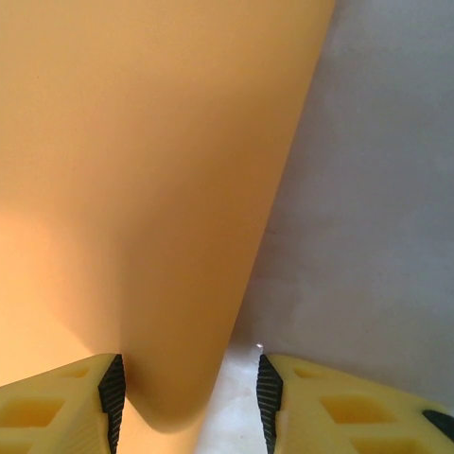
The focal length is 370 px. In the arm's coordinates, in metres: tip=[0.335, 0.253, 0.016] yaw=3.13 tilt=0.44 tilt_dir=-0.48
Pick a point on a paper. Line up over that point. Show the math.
Paper: pixel (124, 189)
Spot straight below the gripper: (202, 356)
Offset right in the picture ≈ -0.021 m
Offset up in the picture ≈ 0.044 m
Picture right, in the arm's axes = (cos(yaw), sin(yaw)) = (cos(3.13), sin(3.13)) = (-1.000, 0.012)
Picture up, in the arm's axes = (-sin(yaw), cos(yaw)) = (-0.012, -1.000)
Move = offset right * picture right + offset up * picture up = -0.021 * (-1.000, 0.012) + 0.044 * (-0.012, -1.000) = (0.020, -0.044) m
Goal = tip + move = (0.335, 0.253) + (0.020, -0.044) = (0.355, 0.209) m
Length of the move = sqrt(0.020^2 + (-0.044)^2) = 0.048 m
Already lined up (within 0.02 m)? 0.048 >= 0.02, so no
